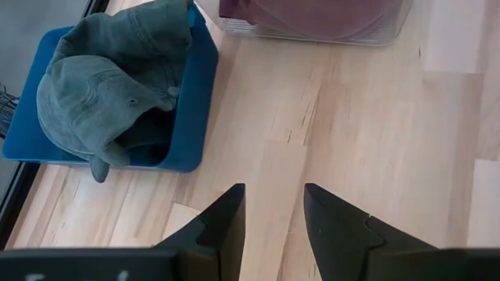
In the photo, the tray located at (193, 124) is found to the left of the gripper.
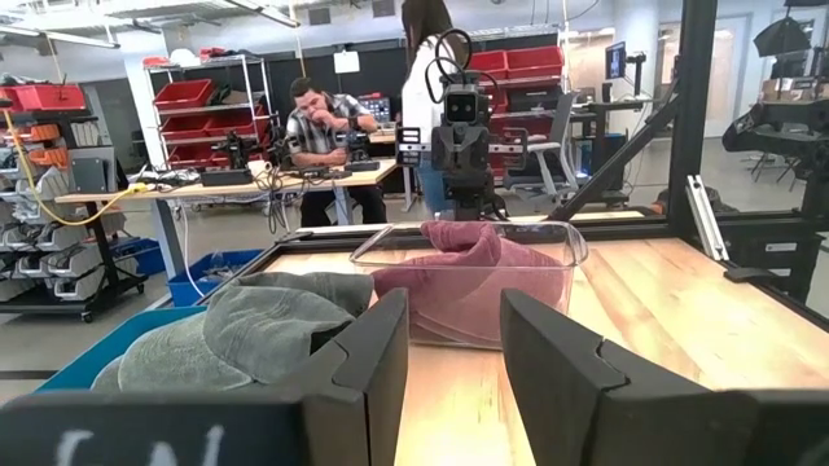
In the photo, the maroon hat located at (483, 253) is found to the right of the gripper.
